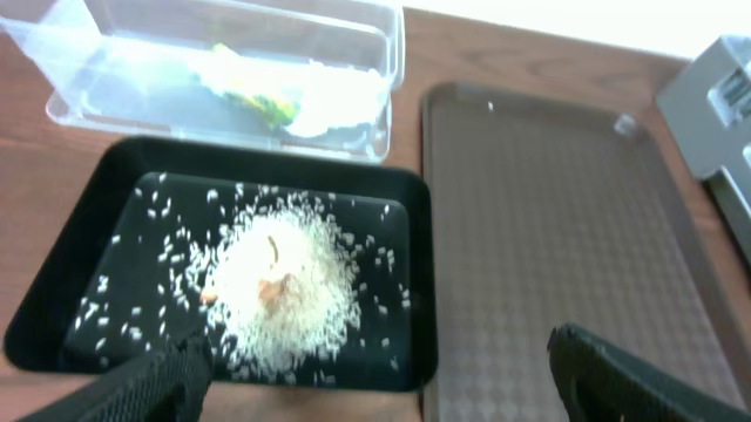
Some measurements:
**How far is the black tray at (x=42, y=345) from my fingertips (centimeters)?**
27.4

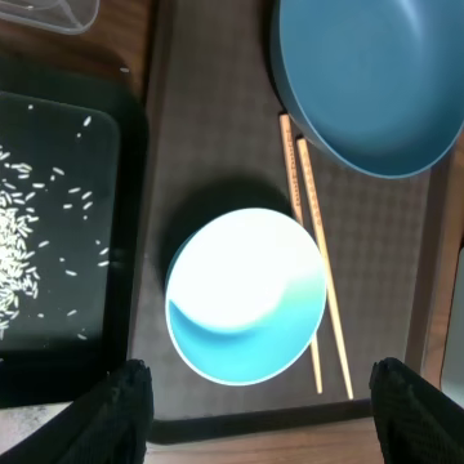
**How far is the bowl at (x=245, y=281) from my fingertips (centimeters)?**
23.2

